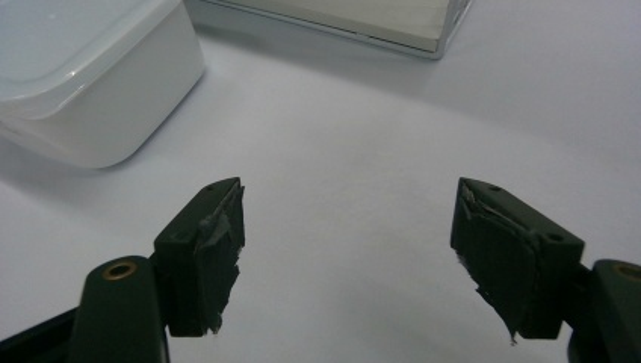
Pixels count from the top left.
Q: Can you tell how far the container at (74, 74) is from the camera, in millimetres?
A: 152 millimetres
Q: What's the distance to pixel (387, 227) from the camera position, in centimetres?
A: 16.8 centimetres
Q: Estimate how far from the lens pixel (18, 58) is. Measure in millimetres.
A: 163 millimetres
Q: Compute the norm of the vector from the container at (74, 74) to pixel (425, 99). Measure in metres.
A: 0.194 metres
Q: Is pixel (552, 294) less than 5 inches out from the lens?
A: yes
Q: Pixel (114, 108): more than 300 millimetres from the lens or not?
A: no
